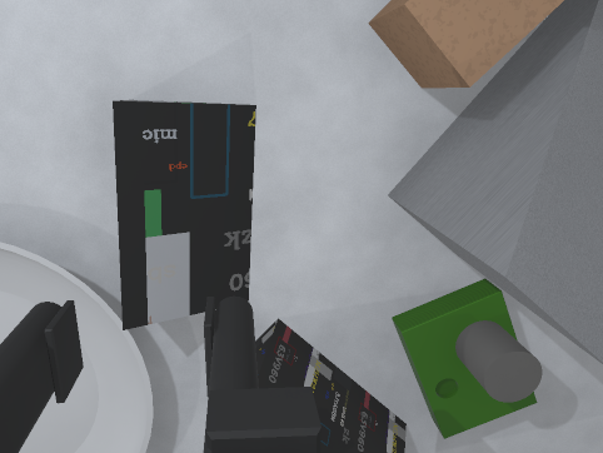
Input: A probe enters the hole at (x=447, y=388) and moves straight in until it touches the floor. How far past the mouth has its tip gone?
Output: 0.4 centimeters.
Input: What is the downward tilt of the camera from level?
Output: 73°.
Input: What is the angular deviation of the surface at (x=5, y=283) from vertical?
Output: 73°.
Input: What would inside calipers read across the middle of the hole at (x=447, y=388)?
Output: 1.5 centimeters.
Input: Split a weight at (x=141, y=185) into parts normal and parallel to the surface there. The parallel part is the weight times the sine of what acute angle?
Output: 30°.
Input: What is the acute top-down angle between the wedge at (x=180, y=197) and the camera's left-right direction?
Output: 86°.
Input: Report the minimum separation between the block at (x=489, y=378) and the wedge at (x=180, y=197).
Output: 9.2 centimeters.
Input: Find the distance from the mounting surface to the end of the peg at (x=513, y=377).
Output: 3.6 centimeters.
